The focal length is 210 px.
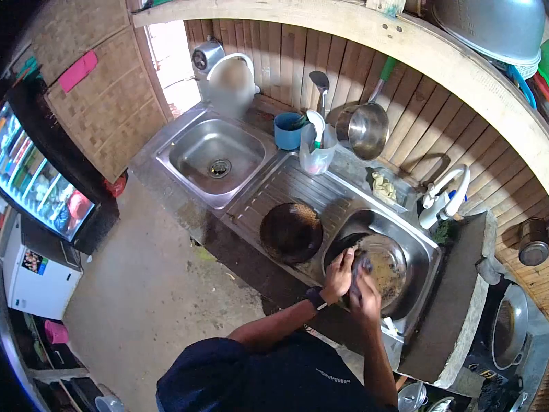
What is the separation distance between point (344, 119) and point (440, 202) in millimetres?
418

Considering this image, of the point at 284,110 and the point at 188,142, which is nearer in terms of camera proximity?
the point at 284,110

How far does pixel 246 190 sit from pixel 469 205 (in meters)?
0.806

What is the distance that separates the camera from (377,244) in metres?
0.470

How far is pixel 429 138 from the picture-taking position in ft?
1.604

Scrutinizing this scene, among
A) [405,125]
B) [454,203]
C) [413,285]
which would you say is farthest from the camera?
[413,285]

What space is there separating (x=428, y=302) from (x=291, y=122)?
0.808m

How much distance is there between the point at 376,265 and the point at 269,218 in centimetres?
34.4

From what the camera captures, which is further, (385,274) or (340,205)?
(340,205)

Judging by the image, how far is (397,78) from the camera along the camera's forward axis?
1.391 ft

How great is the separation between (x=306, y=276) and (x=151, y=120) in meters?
1.973

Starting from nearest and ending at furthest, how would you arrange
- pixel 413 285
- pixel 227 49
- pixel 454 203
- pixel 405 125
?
pixel 454 203 < pixel 405 125 < pixel 413 285 < pixel 227 49

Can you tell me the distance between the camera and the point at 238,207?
0.714 metres

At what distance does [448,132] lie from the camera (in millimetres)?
428

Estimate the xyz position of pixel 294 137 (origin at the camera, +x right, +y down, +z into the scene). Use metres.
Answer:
(0.069, -0.243, 0.726)

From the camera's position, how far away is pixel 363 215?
0.776m

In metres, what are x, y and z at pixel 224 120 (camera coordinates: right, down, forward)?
(-0.260, -0.428, 0.977)

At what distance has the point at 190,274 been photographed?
1.472 meters

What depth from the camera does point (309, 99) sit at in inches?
28.03

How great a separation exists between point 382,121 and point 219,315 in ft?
4.970

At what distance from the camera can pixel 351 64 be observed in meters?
0.492

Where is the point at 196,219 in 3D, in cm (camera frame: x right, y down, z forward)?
(-26.6, 4.4, 68.8)
